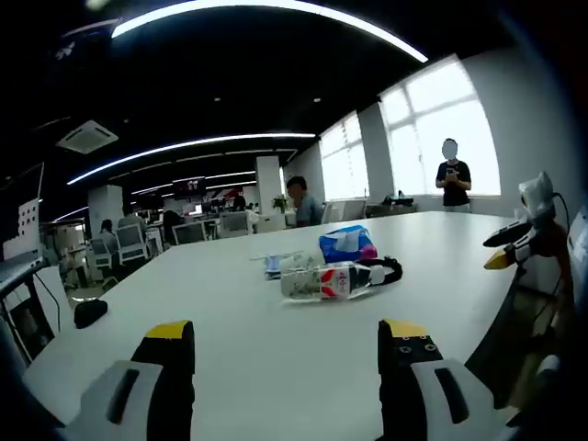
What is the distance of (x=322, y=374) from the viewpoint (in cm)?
15.6

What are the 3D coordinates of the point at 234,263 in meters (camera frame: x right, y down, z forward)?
(-0.180, 0.095, 0.602)

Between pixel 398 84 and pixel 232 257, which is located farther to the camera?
pixel 398 84

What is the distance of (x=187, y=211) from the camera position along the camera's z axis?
323.0 centimetres

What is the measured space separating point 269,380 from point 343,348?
9.1 cm

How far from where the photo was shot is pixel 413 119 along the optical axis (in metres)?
1.934

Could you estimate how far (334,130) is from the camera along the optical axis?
13.376 feet

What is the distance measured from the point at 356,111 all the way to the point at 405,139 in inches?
58.73

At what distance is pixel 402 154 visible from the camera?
7.689ft

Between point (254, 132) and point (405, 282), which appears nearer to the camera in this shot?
point (405, 282)

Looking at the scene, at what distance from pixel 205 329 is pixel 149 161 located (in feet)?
19.341

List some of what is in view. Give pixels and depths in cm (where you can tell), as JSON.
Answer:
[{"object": "black coiled cable", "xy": [386, 269]}, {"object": "seated person", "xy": [301, 200], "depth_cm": 185.4}, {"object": "standing person", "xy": [452, 175]}, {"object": "white worktop", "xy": [276, 358], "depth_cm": 18.8}, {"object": "clear plastic bottle", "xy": [323, 281]}]

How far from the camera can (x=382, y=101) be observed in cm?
239.1

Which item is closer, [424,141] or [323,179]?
[424,141]

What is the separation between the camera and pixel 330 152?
446.8cm

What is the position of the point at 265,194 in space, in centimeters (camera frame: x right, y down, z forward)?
(-79.4, -120.6, 588.0)

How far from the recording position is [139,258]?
2.339 m

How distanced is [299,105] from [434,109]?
2450 millimetres
